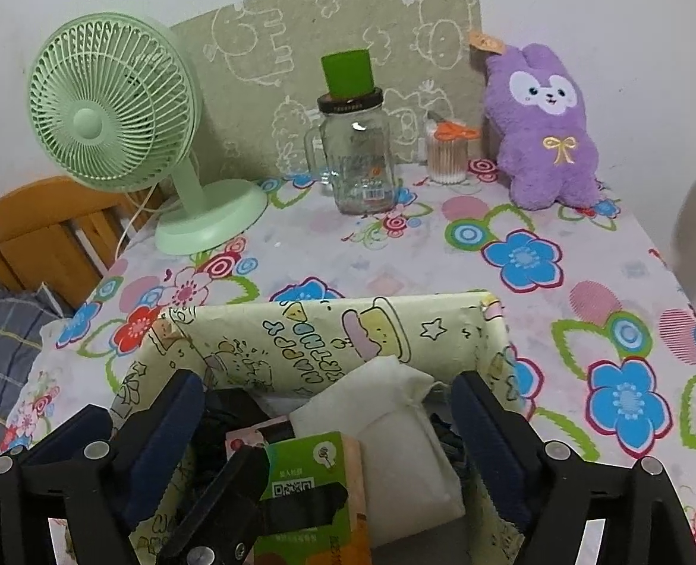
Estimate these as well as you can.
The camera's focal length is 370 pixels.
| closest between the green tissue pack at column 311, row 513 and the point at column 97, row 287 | green tissue pack at column 311, row 513 |
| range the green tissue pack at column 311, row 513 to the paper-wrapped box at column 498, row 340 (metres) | 0.11 |
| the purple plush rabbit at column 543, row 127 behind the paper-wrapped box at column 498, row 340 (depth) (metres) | 0.19 |
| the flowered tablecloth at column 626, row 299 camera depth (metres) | 0.27 |
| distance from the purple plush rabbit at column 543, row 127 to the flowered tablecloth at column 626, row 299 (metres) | 0.21 |
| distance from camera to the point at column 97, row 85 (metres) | 0.25 |
